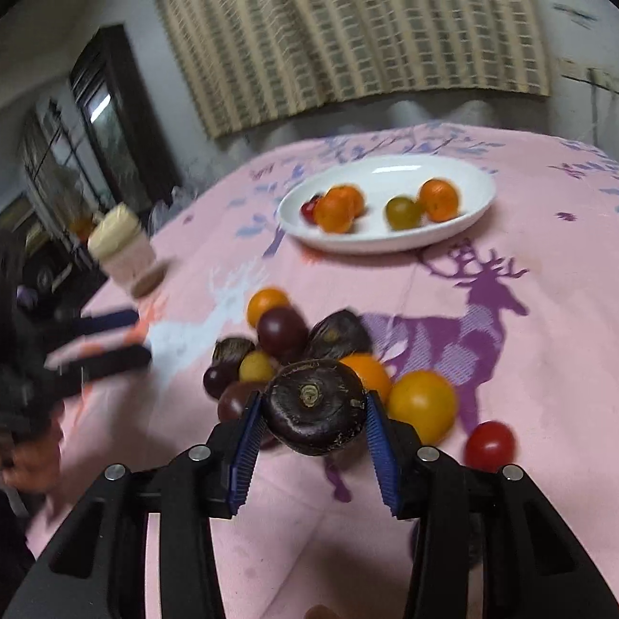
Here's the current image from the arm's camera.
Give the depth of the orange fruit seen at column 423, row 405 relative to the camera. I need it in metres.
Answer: 0.126 metres.
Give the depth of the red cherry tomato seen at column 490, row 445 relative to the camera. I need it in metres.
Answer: 0.104 metres.
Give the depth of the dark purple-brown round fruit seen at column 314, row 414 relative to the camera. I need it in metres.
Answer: 0.104 metres.
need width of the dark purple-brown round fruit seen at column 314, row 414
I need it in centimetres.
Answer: 4.0 centimetres wide.
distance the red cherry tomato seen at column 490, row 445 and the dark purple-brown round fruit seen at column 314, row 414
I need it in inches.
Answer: 3.2 inches
